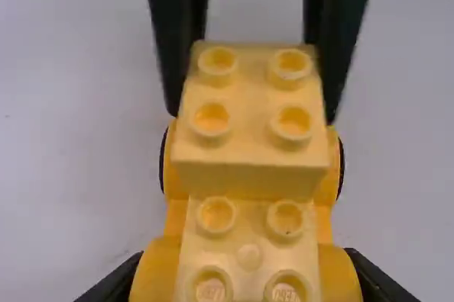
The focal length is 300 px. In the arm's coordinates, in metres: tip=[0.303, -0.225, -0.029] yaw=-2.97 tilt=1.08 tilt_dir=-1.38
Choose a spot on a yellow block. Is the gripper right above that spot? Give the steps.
Yellow block: pixel (251, 102)
Spot straight below the gripper: (245, 266)
Error right in the image ~ 0.003 m
Error up in the image ~ 0.024 m
Image right, in the arm's axes = (cos(yaw), sin(yaw)) = (cos(-2.97), sin(-2.97)) = (-0.985, -0.171)
Image up, in the arm's axes = (-sin(yaw), cos(yaw)) = (0.171, -0.985)
Move = error right * image right + error up * image up = 0.003 * (-0.985, -0.171) + 0.024 * (0.171, -0.985) = (0.001, -0.024) m
Goal = tip + move = (0.303, -0.225) + (0.001, -0.024) = (0.304, -0.249) m
Length of the move = sqrt(0.001**2 + (-0.024)**2) = 0.024 m
Lined up (within 0.02 m)? 0.024 >= 0.02, so no
